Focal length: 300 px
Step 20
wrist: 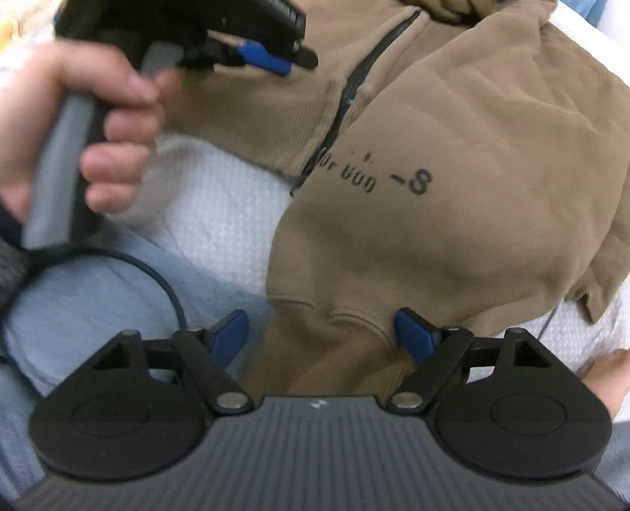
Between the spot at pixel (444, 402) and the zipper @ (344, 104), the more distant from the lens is the zipper @ (344, 104).
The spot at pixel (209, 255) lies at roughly 179 mm from the camera.
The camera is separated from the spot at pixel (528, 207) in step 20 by 123 mm.
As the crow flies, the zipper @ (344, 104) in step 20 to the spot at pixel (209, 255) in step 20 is 130 mm.
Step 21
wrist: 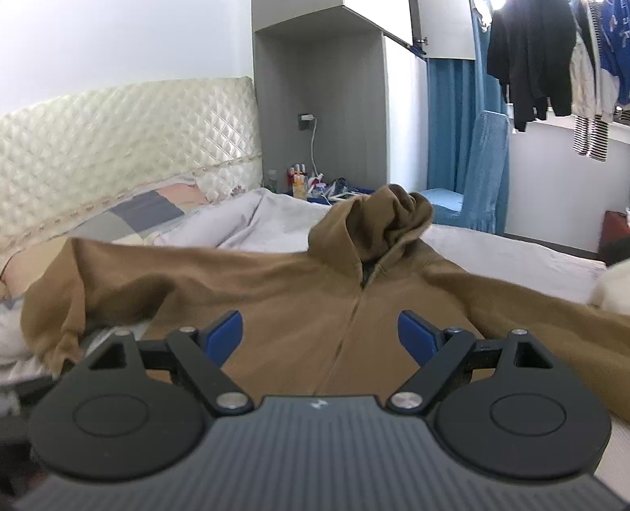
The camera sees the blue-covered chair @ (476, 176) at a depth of 1293 mm.
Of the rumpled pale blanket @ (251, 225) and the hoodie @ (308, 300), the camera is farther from the rumpled pale blanket.
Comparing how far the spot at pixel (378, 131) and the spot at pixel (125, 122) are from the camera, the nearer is the spot at pixel (125, 122).
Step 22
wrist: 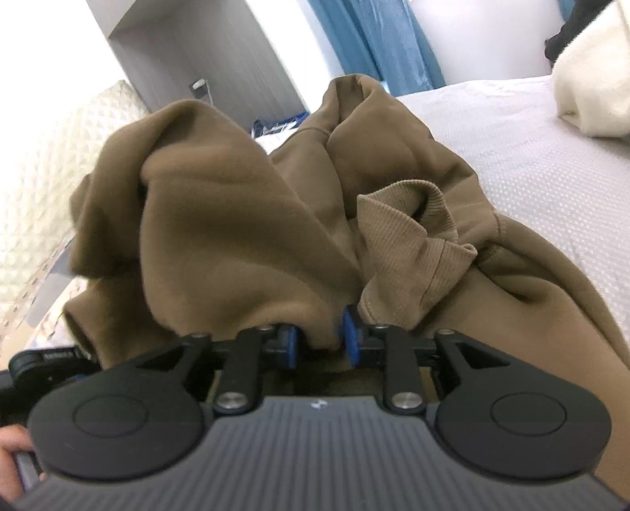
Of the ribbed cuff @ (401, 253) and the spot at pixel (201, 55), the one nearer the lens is the ribbed cuff @ (401, 253).
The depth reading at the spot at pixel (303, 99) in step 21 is 1435 mm.
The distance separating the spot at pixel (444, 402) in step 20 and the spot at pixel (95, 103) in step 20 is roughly 190 mm.
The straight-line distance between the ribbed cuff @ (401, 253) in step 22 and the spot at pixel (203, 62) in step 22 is 1553 mm.
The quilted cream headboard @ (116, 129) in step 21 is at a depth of 739 mm.
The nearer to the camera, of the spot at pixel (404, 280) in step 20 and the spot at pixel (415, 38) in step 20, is the spot at pixel (404, 280) in step 20.
